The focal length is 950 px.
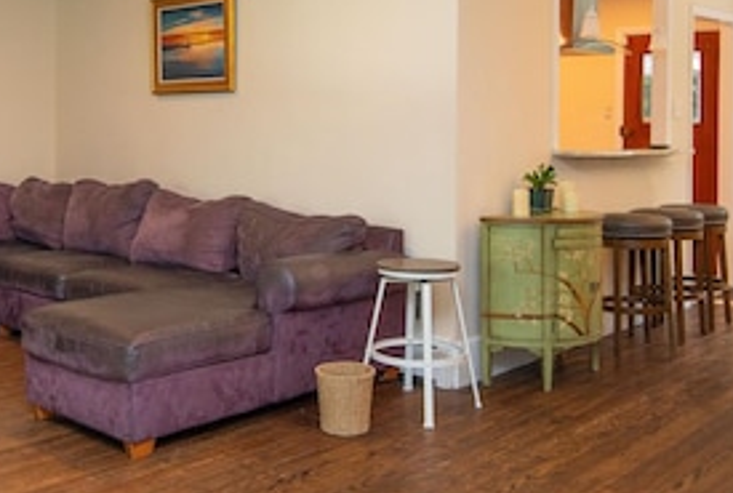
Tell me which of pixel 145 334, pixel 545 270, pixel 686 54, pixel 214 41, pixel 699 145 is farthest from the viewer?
pixel 699 145

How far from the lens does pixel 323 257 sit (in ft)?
13.9

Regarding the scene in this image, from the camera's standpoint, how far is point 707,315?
612 centimetres

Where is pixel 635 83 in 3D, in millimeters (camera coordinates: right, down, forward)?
(2209, -1355, 7975)

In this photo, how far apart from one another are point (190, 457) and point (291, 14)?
2629 mm

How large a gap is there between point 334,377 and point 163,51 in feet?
9.75

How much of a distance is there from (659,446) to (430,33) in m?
2.12

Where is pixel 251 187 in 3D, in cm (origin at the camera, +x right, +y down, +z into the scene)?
(-68, -35, 555)

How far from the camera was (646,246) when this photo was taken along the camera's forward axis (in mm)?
5402

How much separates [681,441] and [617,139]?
14.4 feet

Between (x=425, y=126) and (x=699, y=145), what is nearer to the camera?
(x=425, y=126)

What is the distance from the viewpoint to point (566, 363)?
203 inches

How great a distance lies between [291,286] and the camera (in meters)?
3.99

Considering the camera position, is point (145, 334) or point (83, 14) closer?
point (145, 334)

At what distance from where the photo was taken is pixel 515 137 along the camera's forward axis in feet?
16.5

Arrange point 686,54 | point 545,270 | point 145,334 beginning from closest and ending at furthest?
point 145,334 → point 545,270 → point 686,54

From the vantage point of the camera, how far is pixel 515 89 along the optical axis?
499 cm

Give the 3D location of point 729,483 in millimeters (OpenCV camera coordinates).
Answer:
(1247, 812, 3482)

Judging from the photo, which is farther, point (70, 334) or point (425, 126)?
point (425, 126)

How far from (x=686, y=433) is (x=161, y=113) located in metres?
3.69

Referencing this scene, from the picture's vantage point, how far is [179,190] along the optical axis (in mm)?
5982

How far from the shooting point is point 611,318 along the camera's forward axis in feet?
19.8

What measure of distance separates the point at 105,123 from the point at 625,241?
3.52 meters
